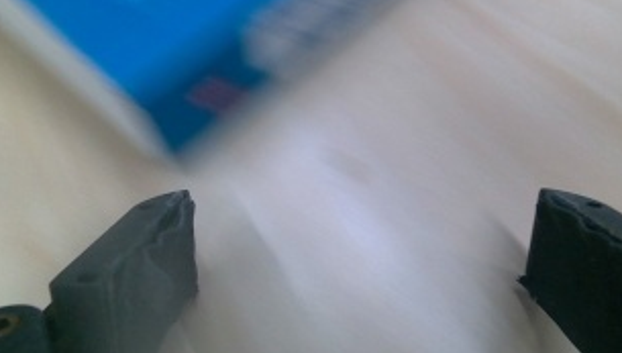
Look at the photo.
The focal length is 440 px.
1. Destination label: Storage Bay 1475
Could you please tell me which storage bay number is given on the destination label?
The label gives storage bay 1475.
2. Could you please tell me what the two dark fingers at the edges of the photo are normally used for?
Gripping and holding objects
3. camera to pixel column 196, row 98 distance pls
Use inches. Roughly is fine.
4
4. distance from camera to pixel column 290, row 60 (inches)? Roughly is fine.
6
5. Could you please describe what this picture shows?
A blurry blue object with pale edges, possibly a book or box, lies on a light wood-like surface beyond two dark gripper fingers.
6. Would you say pixel column 551, row 135 is behind the book at column 166, row 39, depth-wise, from the camera's view? Answer yes or no.
yes
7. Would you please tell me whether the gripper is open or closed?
It is open.
8. Is pixel column 223, row 5 further away from the camera than pixel column 567, row 286? Answer yes or no.
yes
